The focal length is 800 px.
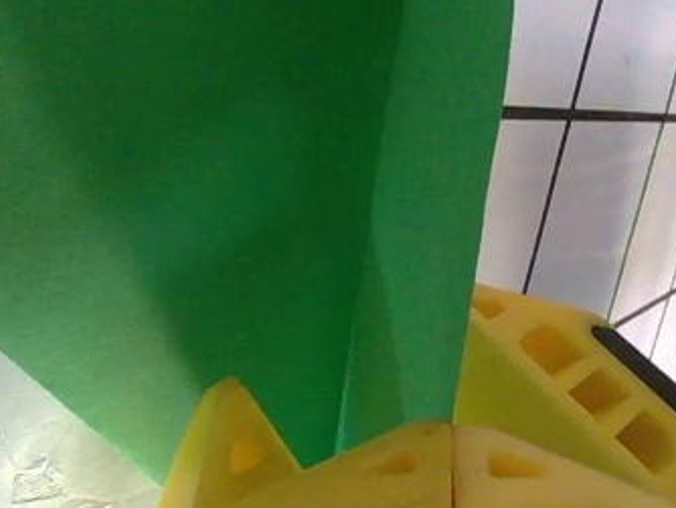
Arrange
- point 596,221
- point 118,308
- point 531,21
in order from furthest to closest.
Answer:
point 596,221 > point 531,21 > point 118,308

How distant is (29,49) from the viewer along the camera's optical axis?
0.108 m

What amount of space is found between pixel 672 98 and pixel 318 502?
30.4 cm

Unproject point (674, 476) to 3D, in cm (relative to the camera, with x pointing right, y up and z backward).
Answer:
(5.7, -3.8, -13.5)

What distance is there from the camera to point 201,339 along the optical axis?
0.492ft

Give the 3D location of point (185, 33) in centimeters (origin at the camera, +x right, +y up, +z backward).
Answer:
(-2.4, 3.4, -12.5)

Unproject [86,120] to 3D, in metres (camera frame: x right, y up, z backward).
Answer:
(-0.036, 0.019, -0.118)

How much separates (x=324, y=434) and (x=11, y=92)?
0.104 m

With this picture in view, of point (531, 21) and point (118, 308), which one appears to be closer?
point (118, 308)

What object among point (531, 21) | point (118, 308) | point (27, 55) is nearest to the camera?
point (27, 55)

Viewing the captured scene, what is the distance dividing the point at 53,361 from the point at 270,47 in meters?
0.061

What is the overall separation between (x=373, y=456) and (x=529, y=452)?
16 millimetres

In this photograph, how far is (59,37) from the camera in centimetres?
11.1

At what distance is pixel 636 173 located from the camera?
0.321m

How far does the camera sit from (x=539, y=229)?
26.2 centimetres

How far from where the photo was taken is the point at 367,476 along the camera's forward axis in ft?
0.256

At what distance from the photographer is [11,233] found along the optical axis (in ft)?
0.383

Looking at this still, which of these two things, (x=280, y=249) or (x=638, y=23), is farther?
(x=638, y=23)

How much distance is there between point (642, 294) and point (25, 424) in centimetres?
32.7

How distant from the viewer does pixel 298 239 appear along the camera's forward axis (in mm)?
160

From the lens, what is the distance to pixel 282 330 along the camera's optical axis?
164 millimetres

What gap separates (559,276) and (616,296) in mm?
80

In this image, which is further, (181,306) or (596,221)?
(596,221)
